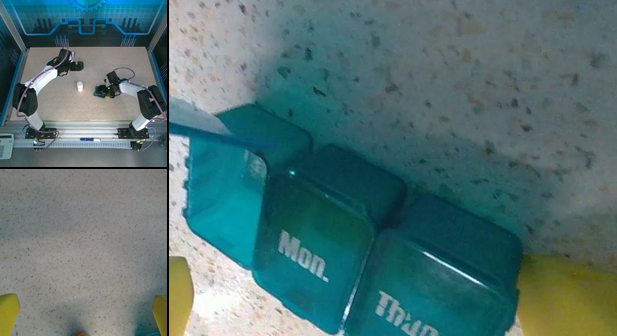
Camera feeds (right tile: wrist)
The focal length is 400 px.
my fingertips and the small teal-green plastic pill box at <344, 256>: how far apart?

0.7 cm.

